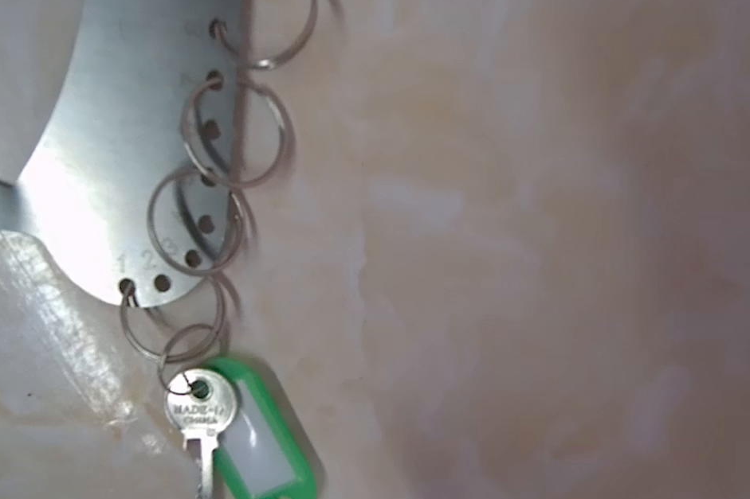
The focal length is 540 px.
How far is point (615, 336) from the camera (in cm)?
14.5
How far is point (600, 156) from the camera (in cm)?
13.5
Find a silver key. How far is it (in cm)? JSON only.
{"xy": [201, 399], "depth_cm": 13.8}
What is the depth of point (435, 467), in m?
0.150
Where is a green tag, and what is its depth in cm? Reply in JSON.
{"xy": [259, 458], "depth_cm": 14.4}
